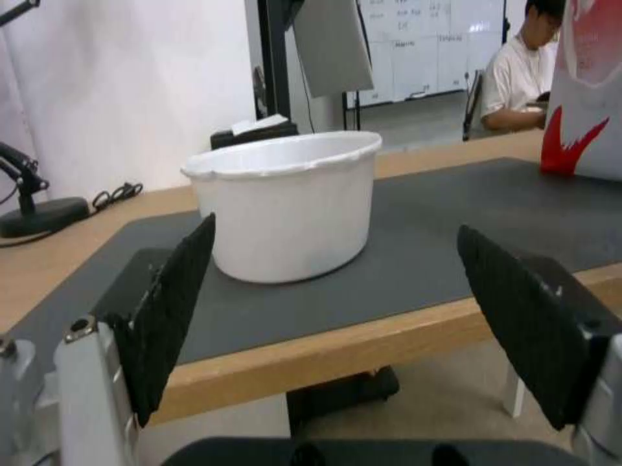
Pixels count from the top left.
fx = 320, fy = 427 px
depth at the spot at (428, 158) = 76.4 cm
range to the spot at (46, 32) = 69.7 cm
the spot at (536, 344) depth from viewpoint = 8.6 cm
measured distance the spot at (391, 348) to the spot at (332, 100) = 282.2 cm
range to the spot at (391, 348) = 25.9 cm
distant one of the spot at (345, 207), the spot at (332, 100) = the spot at (332, 100)
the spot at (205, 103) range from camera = 78.7 cm
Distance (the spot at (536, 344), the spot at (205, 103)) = 81.9 cm
